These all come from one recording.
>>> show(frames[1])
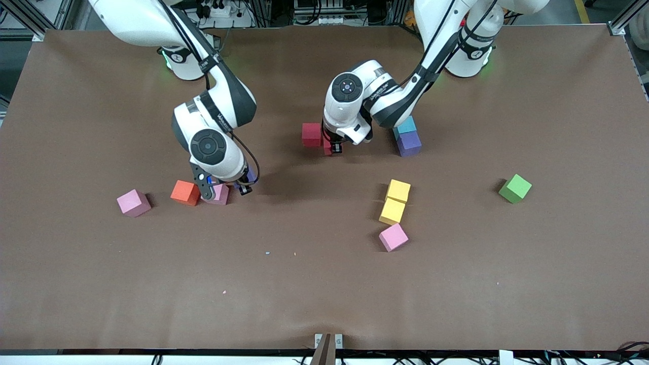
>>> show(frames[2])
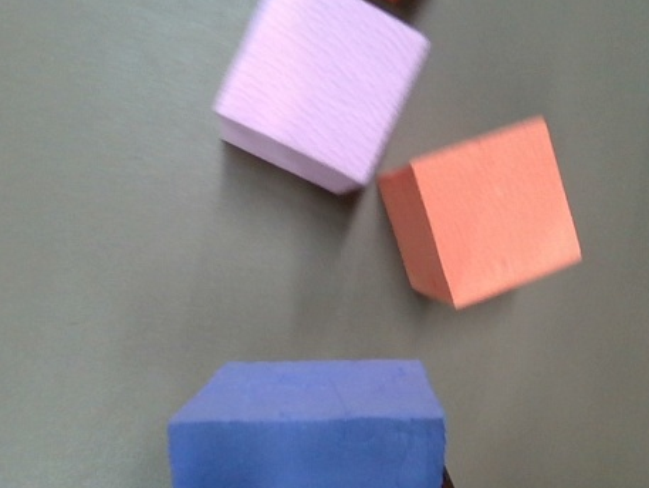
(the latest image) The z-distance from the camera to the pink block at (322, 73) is 204 mm.
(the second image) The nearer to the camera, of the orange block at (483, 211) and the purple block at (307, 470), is the purple block.
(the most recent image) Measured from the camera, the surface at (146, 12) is 253 mm away.
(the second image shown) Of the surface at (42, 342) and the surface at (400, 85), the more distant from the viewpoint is the surface at (42, 342).
